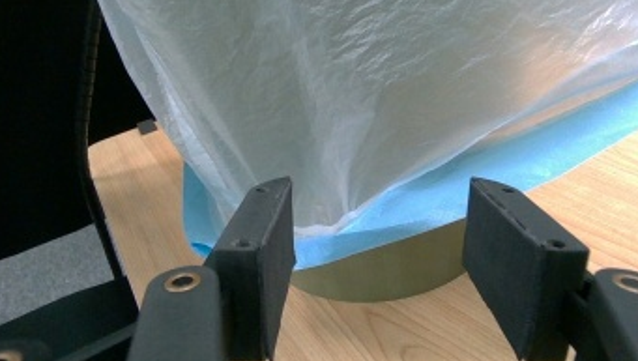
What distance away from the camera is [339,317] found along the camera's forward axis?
8.55 inches

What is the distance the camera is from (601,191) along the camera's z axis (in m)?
0.259

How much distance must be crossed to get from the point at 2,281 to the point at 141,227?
1508 mm

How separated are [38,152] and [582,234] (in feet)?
4.220

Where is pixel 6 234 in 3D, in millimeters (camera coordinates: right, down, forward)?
(-907, 159, 1231)

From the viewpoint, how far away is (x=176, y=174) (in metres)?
0.407

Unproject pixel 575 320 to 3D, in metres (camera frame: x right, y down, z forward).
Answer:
(0.045, 0.025, 0.068)

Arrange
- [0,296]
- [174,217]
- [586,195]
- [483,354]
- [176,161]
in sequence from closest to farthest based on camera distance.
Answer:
[483,354]
[586,195]
[174,217]
[176,161]
[0,296]

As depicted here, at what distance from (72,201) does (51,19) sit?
1.646ft

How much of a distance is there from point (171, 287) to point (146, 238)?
0.275 meters

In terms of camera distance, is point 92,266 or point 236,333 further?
point 92,266

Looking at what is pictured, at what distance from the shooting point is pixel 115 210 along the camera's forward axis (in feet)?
1.214

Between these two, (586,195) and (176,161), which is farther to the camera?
(176,161)

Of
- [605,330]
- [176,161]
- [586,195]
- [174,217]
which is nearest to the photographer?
[605,330]

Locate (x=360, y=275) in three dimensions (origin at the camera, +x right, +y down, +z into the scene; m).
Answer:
(0.022, 0.050, 0.210)

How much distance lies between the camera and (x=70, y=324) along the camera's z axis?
0.337 meters

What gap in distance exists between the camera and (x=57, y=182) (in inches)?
47.01

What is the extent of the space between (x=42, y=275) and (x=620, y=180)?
169.8 cm

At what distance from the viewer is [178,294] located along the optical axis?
0.218ft

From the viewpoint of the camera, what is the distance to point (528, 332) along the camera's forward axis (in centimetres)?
7.4

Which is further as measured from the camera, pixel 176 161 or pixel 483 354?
pixel 176 161

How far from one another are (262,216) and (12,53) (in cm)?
121.0

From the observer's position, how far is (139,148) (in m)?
0.483
